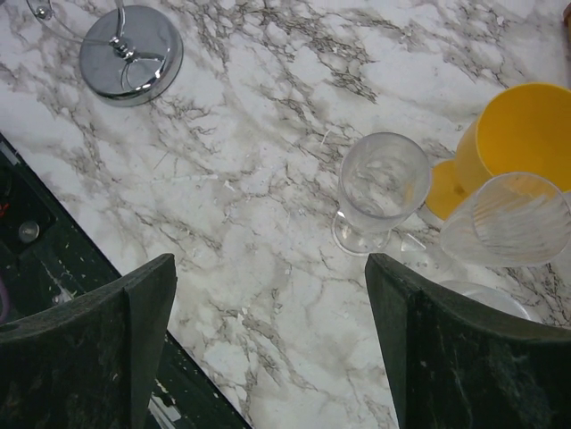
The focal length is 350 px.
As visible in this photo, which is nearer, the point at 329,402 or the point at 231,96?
the point at 329,402

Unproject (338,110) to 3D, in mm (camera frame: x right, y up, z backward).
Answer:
(64, 131, -437)

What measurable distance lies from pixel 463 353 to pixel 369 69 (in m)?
0.43

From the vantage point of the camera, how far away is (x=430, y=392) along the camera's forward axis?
0.09 metres

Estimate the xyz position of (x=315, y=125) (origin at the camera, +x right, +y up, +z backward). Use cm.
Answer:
(3.5, 11.3, -43.8)

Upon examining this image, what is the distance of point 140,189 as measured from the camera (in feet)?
1.49

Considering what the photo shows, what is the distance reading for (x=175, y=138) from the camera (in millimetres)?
461

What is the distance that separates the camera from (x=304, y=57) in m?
0.46

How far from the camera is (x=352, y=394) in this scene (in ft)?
1.24

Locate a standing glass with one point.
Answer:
(384, 184)

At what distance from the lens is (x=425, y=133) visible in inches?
16.43

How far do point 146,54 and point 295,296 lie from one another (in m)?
0.37

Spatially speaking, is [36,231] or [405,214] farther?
[36,231]

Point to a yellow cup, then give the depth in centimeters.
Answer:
[522,133], 27.3 centimeters

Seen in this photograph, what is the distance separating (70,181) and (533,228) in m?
0.52

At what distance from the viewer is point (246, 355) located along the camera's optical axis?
0.40 metres

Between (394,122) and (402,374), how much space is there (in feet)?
1.22

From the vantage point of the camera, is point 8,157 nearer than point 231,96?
No

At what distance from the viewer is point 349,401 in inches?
14.88
